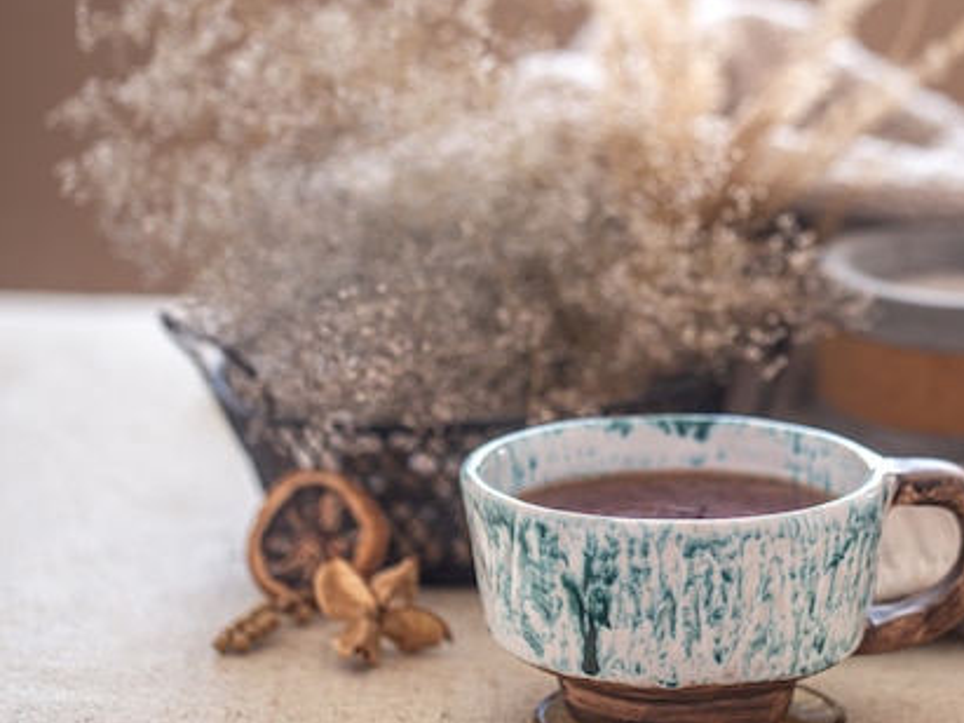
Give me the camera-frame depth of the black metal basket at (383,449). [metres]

0.938 m or so.

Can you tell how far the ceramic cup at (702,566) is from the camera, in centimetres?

Maybe 80.3 cm.

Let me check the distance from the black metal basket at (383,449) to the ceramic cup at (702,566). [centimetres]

Close to 17.1 cm.

